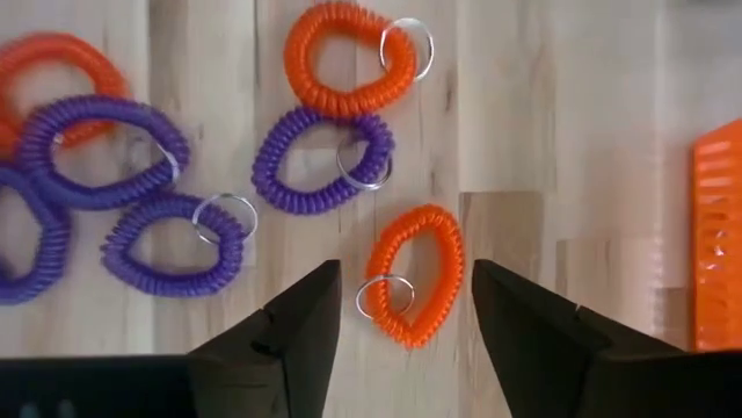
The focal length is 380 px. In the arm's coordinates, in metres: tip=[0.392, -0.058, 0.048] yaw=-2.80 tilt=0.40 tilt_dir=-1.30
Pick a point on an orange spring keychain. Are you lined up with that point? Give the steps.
Orange spring keychain: at (414, 271)
Where the gripper would land: (397, 260)
Offset right in the picture: about 0.008 m
Offset up in the picture: about -0.005 m
Picture right, in the arm's axes = (cos(yaw), sin(yaw)) = (cos(-2.80), sin(-2.80)) = (-0.942, -0.335)
Picture up, in the arm's axes = (-sin(yaw), cos(yaw)) = (0.335, -0.942)
Move = offset right * picture right + offset up * picture up = 0.008 * (-0.942, -0.335) + (-0.005) * (0.335, -0.942) = (-0.009, 0.002) m
New position = tip + move = (0.392, -0.058) + (-0.009, 0.002) = (0.383, -0.056) m
Distance to move = sqrt((-0.009)^2 + 0.002^2) = 0.009 m
Lined up (within 0.02 m)? 0.009 < 0.02, so yes
